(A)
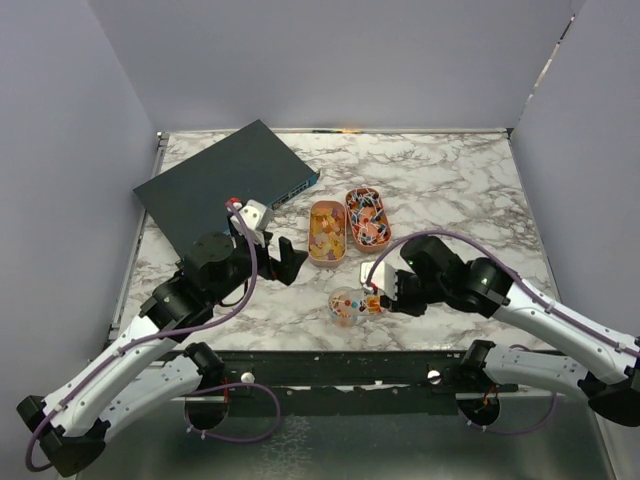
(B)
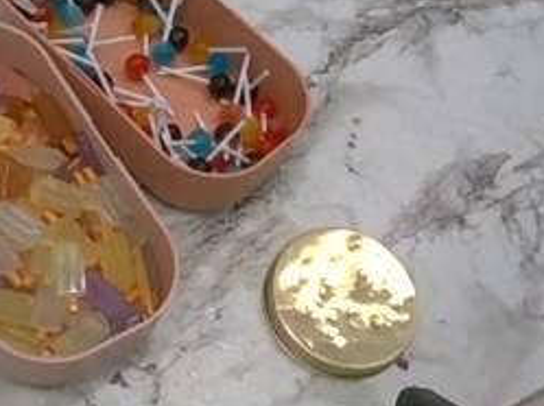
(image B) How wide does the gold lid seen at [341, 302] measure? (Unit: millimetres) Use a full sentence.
Measured across, the gold lid seen at [341, 302] comes to 85 mm.
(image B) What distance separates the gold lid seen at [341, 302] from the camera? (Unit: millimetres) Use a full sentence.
The gold lid seen at [341, 302] lies at roughly 453 mm from the camera.
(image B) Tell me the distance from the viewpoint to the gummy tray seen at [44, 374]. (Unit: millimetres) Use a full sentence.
The distance between the camera and the gummy tray seen at [44, 374] comes out to 389 mm.
